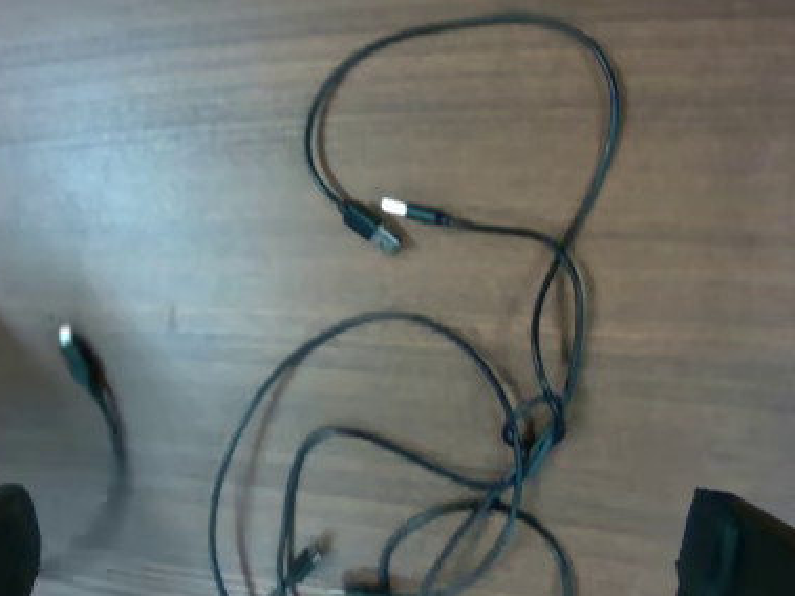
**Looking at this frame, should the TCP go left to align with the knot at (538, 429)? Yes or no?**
No.

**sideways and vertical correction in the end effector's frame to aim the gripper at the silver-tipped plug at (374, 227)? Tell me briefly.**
You'd move 0.001 metres to the right and 0.047 metres down.

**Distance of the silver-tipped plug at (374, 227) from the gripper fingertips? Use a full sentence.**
Measured at the fingertips, my distance to the silver-tipped plug at (374, 227) is 0.246 metres.

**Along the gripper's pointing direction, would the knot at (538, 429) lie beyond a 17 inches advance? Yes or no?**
No.

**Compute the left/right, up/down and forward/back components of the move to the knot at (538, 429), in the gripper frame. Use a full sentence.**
The gripper should go 0.079 metres to the right, 0.129 metres down and 0.190 metres forward.

